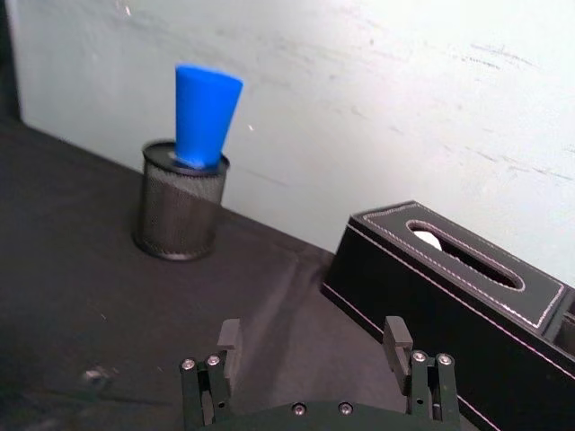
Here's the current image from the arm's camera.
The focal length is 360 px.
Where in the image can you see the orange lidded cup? I can't answer that: there isn't an orange lidded cup in the photo.
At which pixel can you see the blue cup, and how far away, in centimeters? (205, 114), 31.8 cm
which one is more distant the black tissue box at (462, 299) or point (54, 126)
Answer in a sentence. Point (54, 126) is farther.
